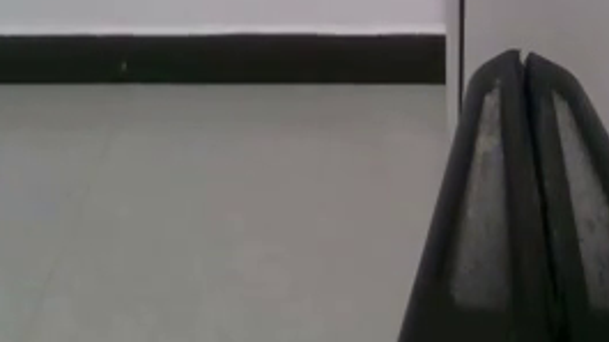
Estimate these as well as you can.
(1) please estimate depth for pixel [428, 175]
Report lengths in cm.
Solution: 89.4 centimeters
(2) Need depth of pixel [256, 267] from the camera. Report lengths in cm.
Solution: 85.2 centimeters
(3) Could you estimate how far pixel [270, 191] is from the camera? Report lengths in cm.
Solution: 91.7 centimeters
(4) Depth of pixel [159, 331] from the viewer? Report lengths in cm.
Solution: 82.3 centimeters
